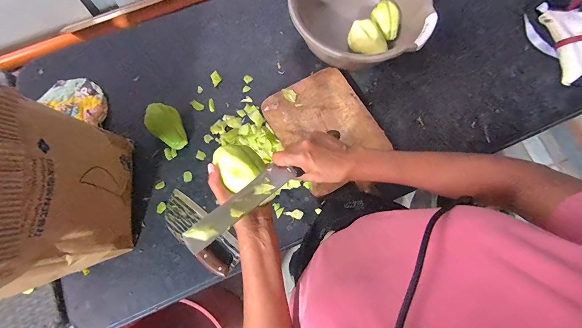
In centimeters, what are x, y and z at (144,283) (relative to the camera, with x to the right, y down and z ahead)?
(-33.6, 27.4, 65.6)

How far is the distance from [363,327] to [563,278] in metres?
0.15

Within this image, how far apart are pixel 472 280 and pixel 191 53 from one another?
820 mm

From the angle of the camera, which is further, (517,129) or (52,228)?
(517,129)

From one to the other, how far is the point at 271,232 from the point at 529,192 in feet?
1.09

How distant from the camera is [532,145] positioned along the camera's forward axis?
148.8 centimetres

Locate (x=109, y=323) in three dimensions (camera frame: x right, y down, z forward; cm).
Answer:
(-40.5, 35.4, 63.7)

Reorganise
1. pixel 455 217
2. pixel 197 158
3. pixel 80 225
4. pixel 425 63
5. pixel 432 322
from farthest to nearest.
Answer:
pixel 425 63 > pixel 197 158 > pixel 80 225 > pixel 455 217 > pixel 432 322

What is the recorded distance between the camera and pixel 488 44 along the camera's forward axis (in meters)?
0.85

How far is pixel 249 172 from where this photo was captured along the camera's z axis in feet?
1.41

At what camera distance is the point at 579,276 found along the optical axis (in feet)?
0.65

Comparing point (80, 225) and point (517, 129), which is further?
point (517, 129)

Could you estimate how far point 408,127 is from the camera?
0.77 meters

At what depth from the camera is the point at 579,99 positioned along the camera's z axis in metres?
0.80

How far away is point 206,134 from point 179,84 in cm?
17.0

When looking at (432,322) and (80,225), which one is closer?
(432,322)

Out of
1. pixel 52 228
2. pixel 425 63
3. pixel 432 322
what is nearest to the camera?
pixel 432 322

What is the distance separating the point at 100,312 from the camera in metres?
0.63

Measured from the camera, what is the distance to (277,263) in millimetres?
406

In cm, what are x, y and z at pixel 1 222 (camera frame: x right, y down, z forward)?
(-38.0, 7.7, 37.6)

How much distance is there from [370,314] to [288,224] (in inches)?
18.05

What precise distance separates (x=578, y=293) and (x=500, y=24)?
37.31 inches

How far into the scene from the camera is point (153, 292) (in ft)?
2.15
